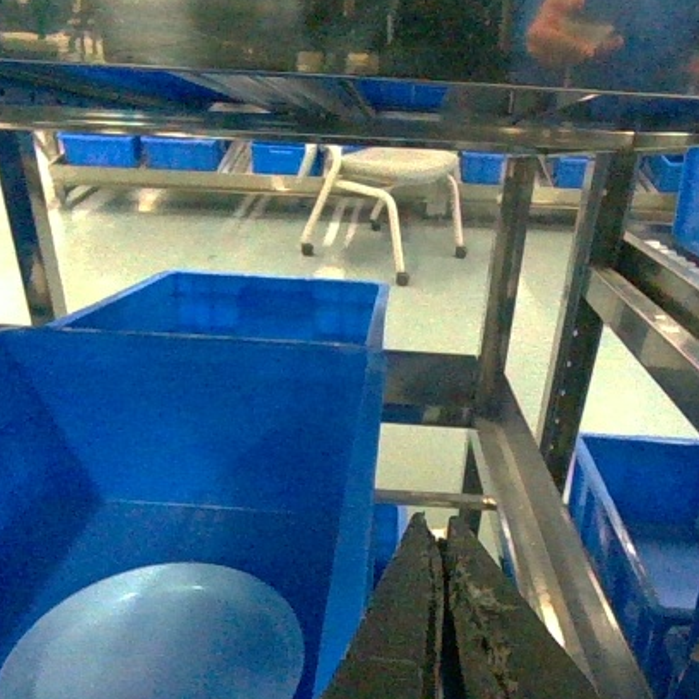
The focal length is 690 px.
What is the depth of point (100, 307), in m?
0.778
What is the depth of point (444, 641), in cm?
8.7
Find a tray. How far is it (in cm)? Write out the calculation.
Location: (149, 669)
Endpoints: (0, 669), (304, 669)
Size in pixels = 304 - 0 = 304 px
True size ≈ 18.8 cm
Distance from the camera = focal length · true size / size in pixels = 690 · 18.8 / 304 = 42.7 cm
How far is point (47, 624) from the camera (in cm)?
46.5
